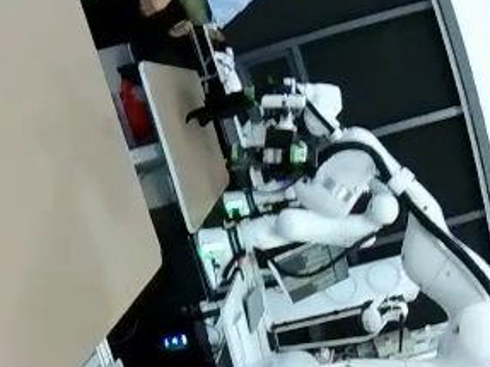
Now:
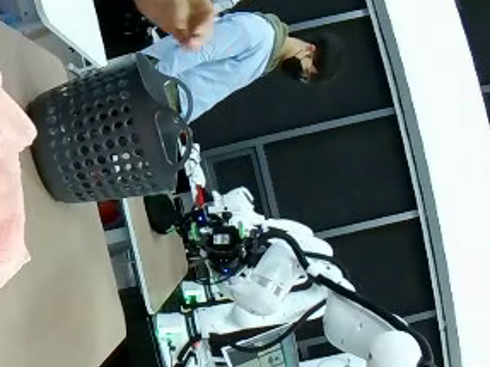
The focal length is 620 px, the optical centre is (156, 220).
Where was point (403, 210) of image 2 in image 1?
[447, 106]
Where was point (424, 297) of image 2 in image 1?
[472, 196]
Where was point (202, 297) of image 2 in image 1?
[245, 209]
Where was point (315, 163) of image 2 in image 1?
[352, 62]
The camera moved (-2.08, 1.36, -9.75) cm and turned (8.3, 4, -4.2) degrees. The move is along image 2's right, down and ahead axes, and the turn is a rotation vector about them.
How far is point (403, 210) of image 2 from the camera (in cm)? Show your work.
Same point in image 1: (447, 106)
Lens distortion: too large to triangulate
Depth ≈ 483.5 cm
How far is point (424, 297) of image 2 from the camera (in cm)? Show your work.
Same point in image 1: (472, 196)
Lens distortion: too large to triangulate
Depth ≈ 484.2 cm
